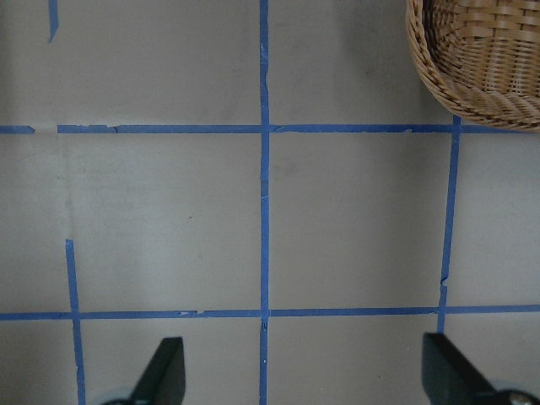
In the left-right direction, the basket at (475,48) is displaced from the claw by 224 mm right.
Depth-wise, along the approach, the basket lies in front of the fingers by 321 mm.
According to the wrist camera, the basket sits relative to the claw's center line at 203 mm up.
